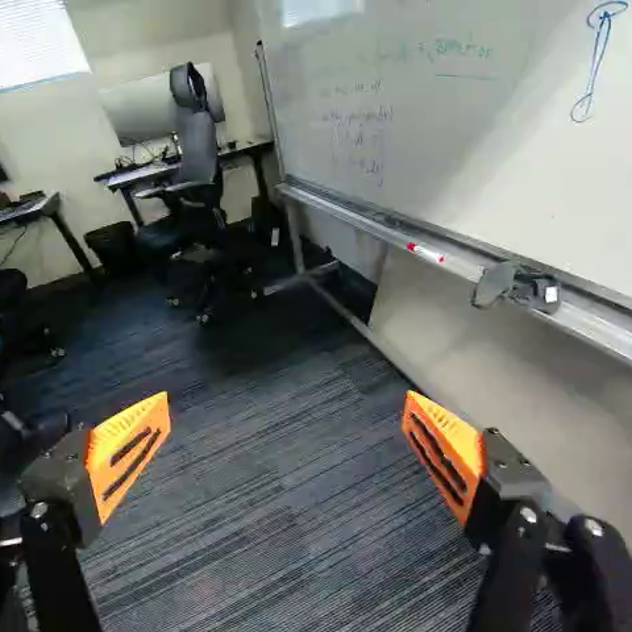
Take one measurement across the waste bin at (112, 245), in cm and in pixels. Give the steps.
True size ≈ 41.7 cm
Edge pixels: (107, 227), (122, 276)
Apparent size = √((122 − 107)² + (276 − 227)²) = 51 px
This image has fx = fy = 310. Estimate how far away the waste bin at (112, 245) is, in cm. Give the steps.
Depth = focal length × true size ÷ apparent size = 310 × 41.7 ÷ 51 = 253.5 cm
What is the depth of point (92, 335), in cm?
211.8
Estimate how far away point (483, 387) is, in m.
0.979
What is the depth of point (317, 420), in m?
1.259
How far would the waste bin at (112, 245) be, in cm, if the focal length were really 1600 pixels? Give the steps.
Depth = focal length × true size ÷ apparent size = 1600 × 41.7 ÷ 51 = 1308.2 cm
